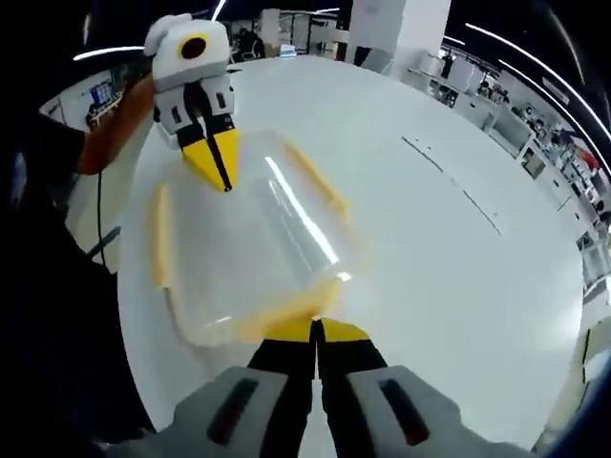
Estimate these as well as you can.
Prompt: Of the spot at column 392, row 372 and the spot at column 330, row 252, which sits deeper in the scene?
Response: the spot at column 330, row 252

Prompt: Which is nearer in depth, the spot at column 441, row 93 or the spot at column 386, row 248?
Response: the spot at column 386, row 248

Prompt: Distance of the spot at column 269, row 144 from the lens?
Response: approx. 33.0 cm

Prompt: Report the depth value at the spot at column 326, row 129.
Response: approx. 37.2 cm

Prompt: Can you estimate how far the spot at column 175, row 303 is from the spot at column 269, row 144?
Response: approx. 29.4 cm

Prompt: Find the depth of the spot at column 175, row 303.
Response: approx. 16.8 cm

